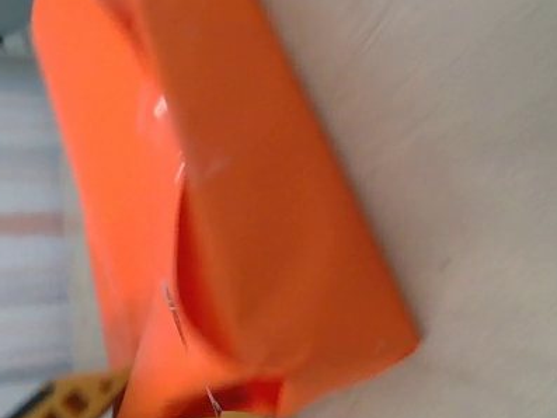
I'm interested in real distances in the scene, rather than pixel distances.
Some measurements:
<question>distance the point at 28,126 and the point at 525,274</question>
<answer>around 835 mm</answer>
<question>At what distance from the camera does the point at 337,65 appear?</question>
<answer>around 229 mm</answer>
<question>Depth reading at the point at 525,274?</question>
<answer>around 157 mm</answer>
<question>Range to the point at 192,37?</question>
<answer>around 229 mm</answer>
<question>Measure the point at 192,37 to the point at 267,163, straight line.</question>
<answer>around 69 mm</answer>
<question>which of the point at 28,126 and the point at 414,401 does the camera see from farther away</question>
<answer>the point at 28,126</answer>
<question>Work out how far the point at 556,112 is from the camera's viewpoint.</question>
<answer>around 151 mm</answer>
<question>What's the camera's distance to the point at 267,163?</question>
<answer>around 201 mm</answer>
